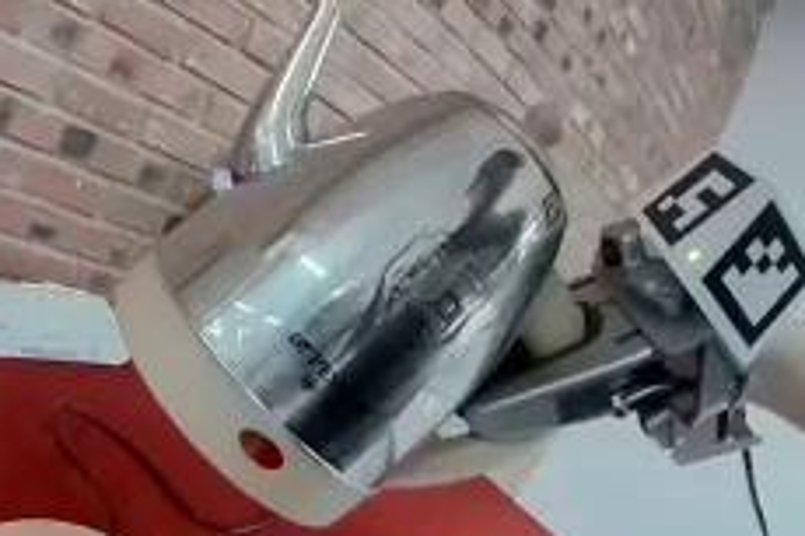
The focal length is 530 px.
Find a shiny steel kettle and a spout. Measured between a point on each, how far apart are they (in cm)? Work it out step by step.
Shiny steel kettle: at (330, 303), depth ≈ 18.8 cm
Spout: at (267, 141), depth ≈ 22.7 cm
Offset in the image plane ≈ 7.7 cm
Depth offset = 22.7 − 18.8 = 3.9 cm
Distance = √(offset in the image plane² + depth offset²) = √(7.7² + 3.9²) = 8.6 cm
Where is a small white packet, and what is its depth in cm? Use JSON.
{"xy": [50, 324], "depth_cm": 55.3}
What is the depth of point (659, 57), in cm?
123.2
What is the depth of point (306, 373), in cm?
18.6
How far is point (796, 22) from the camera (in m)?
1.478
